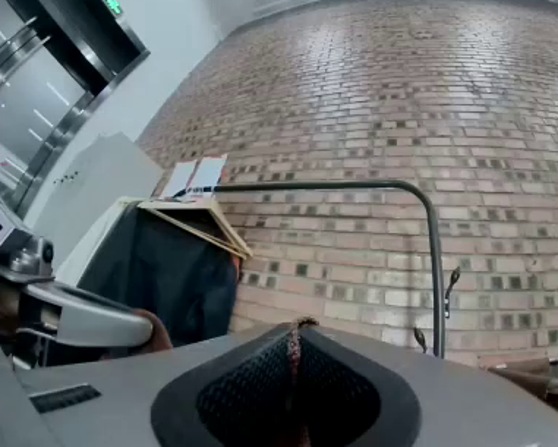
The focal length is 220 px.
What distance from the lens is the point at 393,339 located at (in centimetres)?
58.0

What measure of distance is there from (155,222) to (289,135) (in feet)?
2.618

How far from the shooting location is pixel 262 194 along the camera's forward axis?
40.26 inches

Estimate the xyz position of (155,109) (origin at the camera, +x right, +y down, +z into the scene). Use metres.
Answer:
(-1.474, -1.320, 2.257)

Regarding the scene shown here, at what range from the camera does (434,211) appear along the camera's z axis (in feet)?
1.606

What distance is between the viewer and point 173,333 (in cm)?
64.7

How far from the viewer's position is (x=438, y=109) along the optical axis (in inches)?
33.36

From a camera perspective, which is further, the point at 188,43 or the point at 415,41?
the point at 188,43

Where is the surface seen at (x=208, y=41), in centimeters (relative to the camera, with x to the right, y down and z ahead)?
(-112.4, -272.4, 268.8)

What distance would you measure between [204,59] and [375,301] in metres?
3.566

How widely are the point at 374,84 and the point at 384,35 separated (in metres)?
0.808

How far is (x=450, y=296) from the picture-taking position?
1.827 ft

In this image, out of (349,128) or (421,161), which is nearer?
(421,161)

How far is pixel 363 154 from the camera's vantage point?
0.901 metres

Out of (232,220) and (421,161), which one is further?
(232,220)

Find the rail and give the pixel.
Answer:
(327, 188)

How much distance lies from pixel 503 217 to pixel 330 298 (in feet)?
2.268

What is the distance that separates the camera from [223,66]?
213.5 cm
